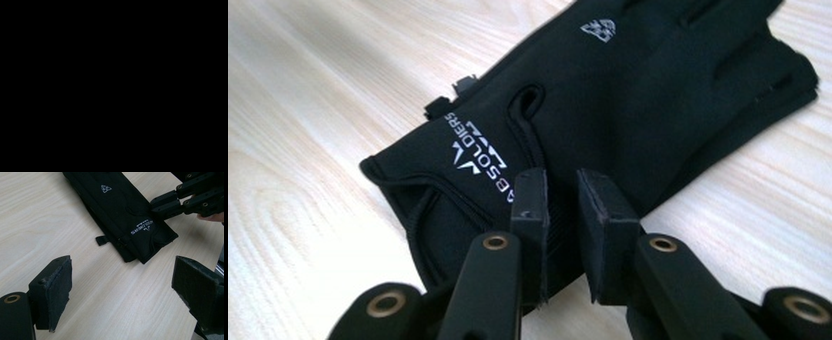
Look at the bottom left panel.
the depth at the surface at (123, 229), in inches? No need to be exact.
9 inches
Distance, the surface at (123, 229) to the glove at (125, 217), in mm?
21 millimetres
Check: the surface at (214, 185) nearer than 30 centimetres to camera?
yes
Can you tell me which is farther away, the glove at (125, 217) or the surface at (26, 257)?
the glove at (125, 217)
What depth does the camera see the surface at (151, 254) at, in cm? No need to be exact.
21 centimetres
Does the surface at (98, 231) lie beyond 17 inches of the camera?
no
